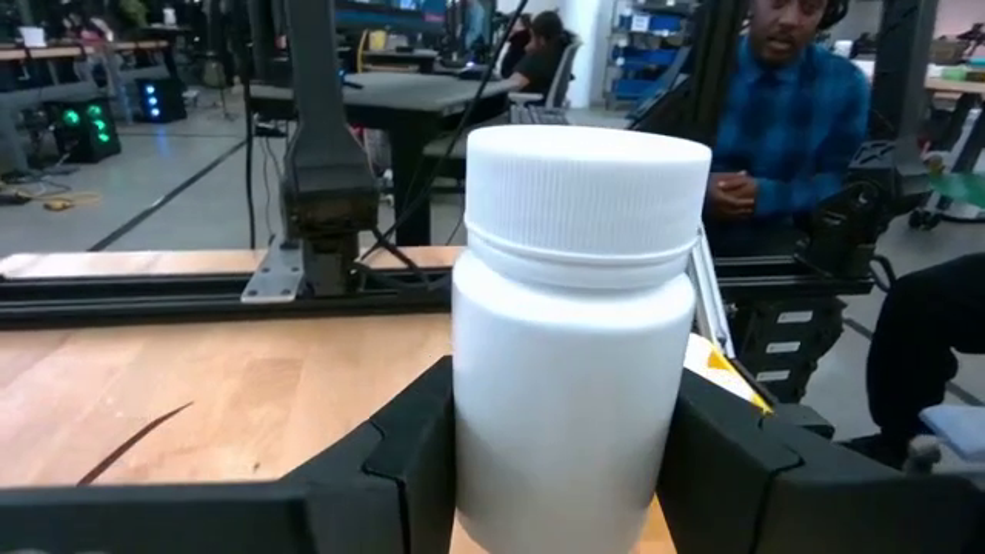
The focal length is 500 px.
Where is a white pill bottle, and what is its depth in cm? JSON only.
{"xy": [573, 297], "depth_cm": 6.6}
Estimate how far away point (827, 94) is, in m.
1.059
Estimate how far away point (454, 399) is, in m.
0.086
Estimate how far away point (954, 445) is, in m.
0.709
